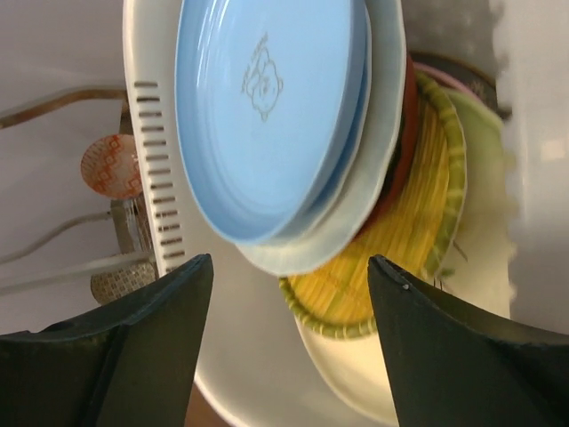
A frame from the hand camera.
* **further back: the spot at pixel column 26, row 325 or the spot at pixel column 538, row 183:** the spot at pixel column 26, row 325
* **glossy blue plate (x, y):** column 267, row 116
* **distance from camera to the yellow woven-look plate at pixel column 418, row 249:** 0.179 metres
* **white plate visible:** true
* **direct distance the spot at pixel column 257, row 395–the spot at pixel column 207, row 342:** 0.063 metres
